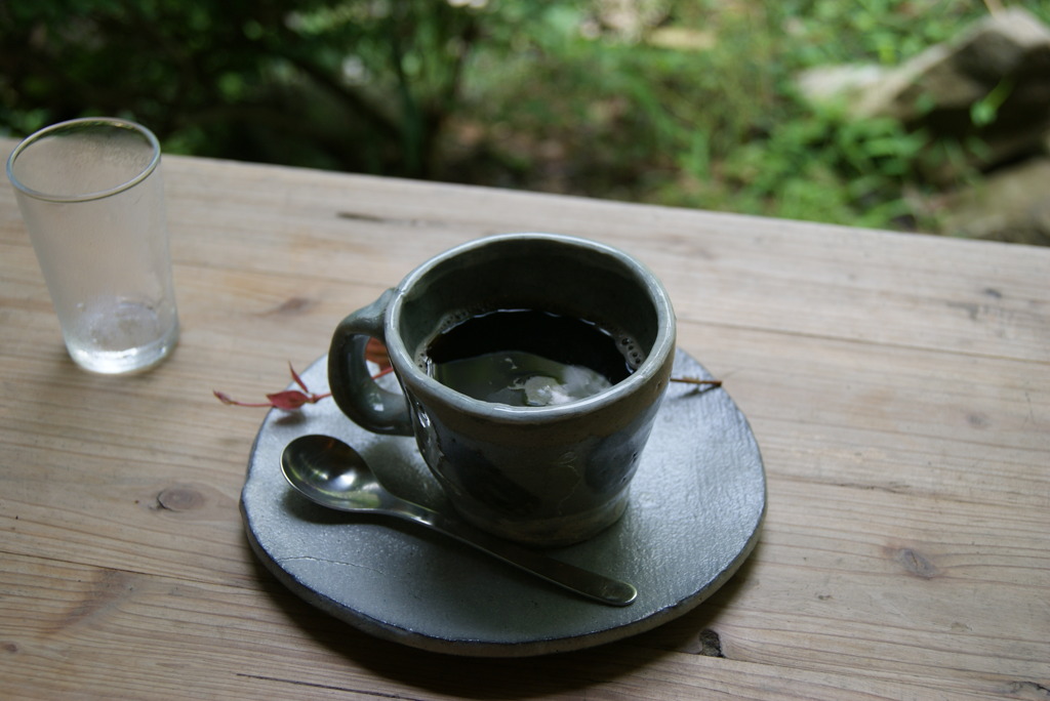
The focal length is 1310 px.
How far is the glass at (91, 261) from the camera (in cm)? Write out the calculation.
Endpoints: (78, 119), (106, 374)
Actual size ~ 10.4 cm
Size in pixels = sqrt((106 - 78)**2 + (374 - 119)**2) = 257 px
Depth = focal length * actual size / size in pixels = 1310 * 10.4 / 257 = 53.0 cm
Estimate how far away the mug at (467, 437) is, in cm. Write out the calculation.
Endpoints: (327, 376), (670, 376)
Actual size ~ 12.3 cm
Size in pixels = 670 - 327 = 343 px
Depth = focal length * actual size / size in pixels = 1310 * 12.3 / 343 = 47.0 cm
